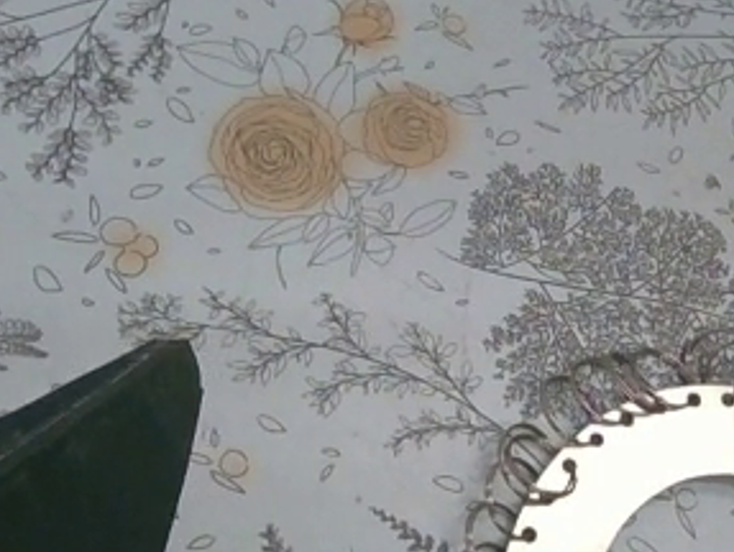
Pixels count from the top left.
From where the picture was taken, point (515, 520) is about 0.280 meters away.
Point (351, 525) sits 0.273 meters from the camera.
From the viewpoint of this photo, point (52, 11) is 0.308 meters away.
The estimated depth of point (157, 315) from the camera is 0.283 meters.
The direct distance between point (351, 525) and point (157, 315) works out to 0.078 meters.
